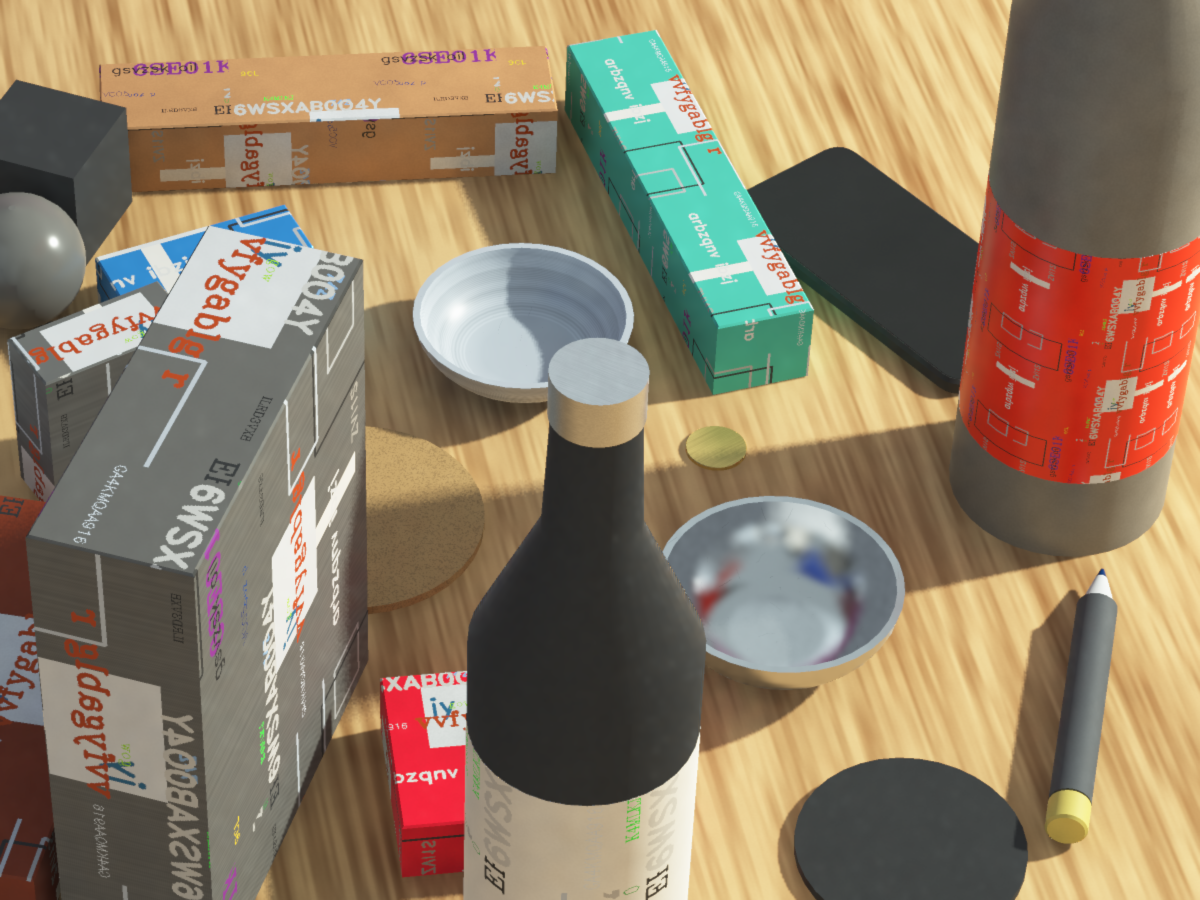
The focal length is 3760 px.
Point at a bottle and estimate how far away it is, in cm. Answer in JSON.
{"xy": [585, 670], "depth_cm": 116.0}
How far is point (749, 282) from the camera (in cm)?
155.3
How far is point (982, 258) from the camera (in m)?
1.438
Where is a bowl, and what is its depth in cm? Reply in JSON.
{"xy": [515, 316], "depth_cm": 158.4}
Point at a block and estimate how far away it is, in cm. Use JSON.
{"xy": [67, 156], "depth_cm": 157.6}
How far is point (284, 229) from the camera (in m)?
1.584
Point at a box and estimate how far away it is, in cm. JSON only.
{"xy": [336, 118], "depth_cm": 162.6}
